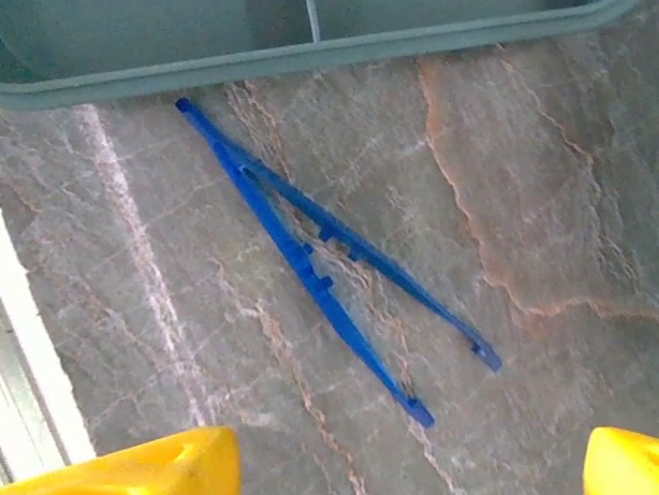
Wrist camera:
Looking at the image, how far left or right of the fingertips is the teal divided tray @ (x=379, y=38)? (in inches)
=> 0.3 inches to the left
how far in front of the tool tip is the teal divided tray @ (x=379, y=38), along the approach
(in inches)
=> 2.1 inches
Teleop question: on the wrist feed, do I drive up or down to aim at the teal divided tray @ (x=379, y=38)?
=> Up
